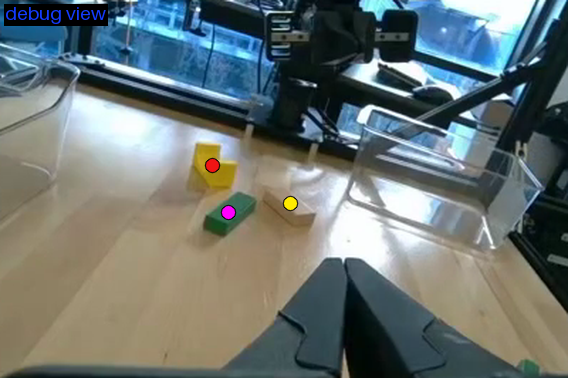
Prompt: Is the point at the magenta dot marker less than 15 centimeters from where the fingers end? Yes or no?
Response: No

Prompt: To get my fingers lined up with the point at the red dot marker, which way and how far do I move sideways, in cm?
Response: Left: 11 centimeters

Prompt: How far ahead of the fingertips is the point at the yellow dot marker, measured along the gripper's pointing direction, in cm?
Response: 40 centimeters

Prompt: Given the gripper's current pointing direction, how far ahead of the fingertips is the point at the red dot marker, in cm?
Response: 42 centimeters

